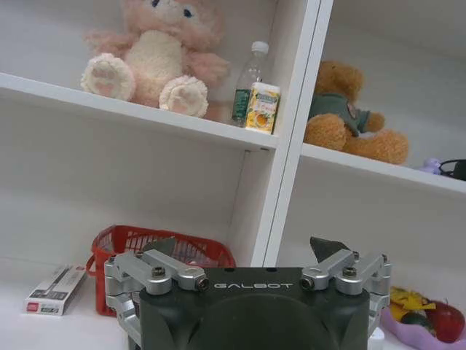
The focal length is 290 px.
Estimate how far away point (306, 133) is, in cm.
46.2
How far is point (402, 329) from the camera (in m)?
0.58
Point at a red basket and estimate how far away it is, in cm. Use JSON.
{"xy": [117, 240], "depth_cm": 59.2}
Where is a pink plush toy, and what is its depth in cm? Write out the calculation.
Location: (161, 65)
Edges: (92, 33), (228, 64)
Apparent size = sqrt((228 - 92)^2 + (64 - 33)^2) = 139 px
Real size ≈ 23.5 cm
Distance from the camera = focal length * real size / apparent size = 290 * 23.5 / 139 = 49.0 cm
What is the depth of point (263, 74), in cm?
53.2
